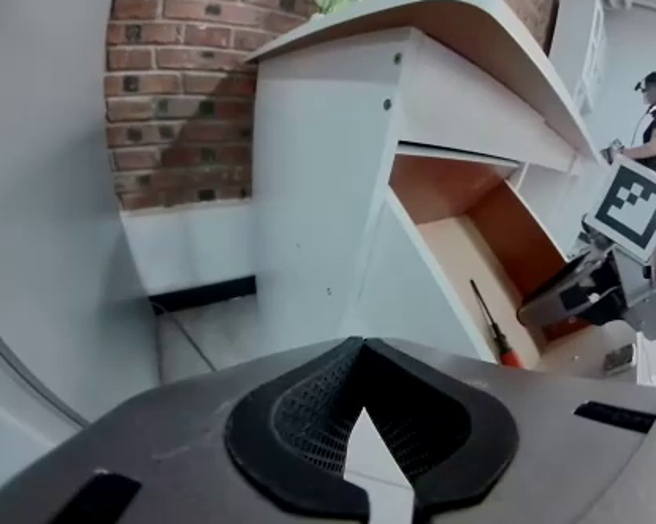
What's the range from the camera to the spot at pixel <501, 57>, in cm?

Roughly 10.2 cm.

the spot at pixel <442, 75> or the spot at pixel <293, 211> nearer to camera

The spot at pixel <442, 75>.

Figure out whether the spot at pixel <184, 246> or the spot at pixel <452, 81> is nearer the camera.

The spot at pixel <452, 81>.

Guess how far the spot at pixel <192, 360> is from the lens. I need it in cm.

Roughly 68.0 cm.

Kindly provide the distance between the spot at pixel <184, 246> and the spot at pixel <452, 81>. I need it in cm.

Roughly 74.9 cm.

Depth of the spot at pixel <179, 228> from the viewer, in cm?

Roughly 63.3 cm.

